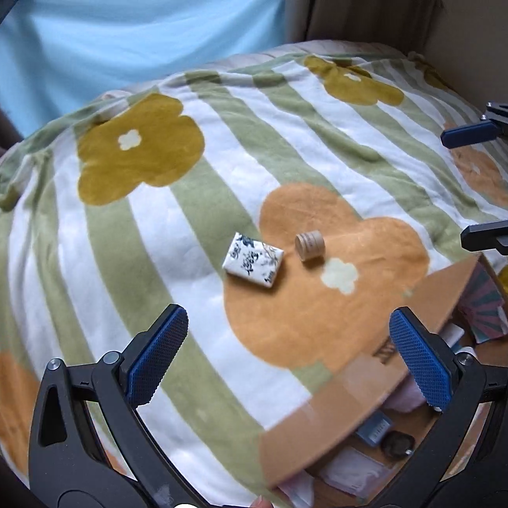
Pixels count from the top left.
Measured side to side, is the small tan wooden cylinder located at (308,245) larger than 9.1 centimeters?
No
Which one's further back, the cardboard box located at (327,395) or the small tan wooden cylinder located at (308,245)? Answer in a sentence.
Of the cardboard box located at (327,395) and the small tan wooden cylinder located at (308,245), the one farther from the camera is the small tan wooden cylinder.
Please estimate how far the striped flower blanket located at (141,218) lies from the cardboard box located at (327,395). Use centimeters. Answer in a sentence.
In the real scene, the striped flower blanket located at (141,218) and the cardboard box located at (327,395) are separated by 31.6 centimeters, point to point.
